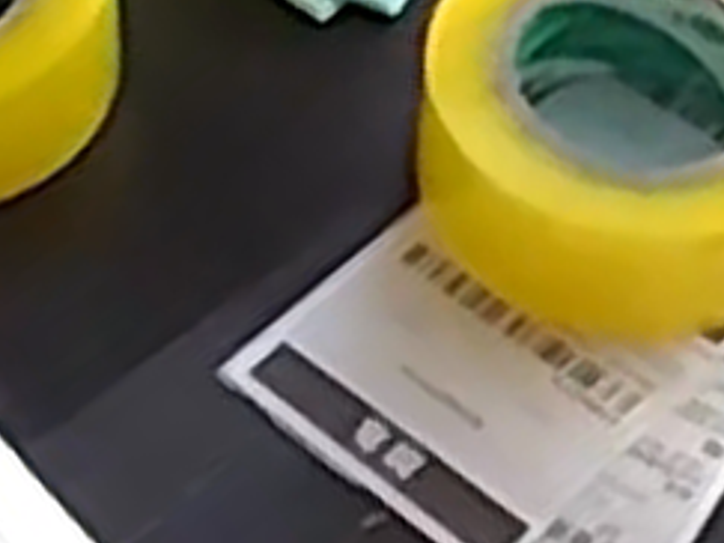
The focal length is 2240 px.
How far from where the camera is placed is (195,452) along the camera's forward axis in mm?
591

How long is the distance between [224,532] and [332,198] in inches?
4.24

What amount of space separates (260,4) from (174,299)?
10.9 centimetres

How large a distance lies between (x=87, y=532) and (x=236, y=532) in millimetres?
38

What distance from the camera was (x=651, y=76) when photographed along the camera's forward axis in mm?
665

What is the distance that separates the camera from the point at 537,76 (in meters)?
0.66

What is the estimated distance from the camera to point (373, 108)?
25.79 inches

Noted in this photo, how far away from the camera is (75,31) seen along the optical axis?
60.6 cm

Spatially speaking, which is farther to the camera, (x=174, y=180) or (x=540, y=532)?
(x=174, y=180)

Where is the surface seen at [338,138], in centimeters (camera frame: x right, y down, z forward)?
(-0.7, -3.8, 64.7)

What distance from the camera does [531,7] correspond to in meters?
0.63

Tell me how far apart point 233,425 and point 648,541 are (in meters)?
0.11

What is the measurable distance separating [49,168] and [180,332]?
0.208 feet

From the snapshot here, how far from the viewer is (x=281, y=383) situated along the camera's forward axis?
60.5 centimetres

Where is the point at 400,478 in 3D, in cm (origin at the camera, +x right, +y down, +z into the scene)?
(1.0, 5.5, 59.0)

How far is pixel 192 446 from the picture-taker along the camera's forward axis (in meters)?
0.59

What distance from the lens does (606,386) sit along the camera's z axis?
610 millimetres

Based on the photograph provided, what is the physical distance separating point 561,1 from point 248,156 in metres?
0.10

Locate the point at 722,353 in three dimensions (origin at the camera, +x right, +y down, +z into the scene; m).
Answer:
(0.099, 0.022, 0.618)
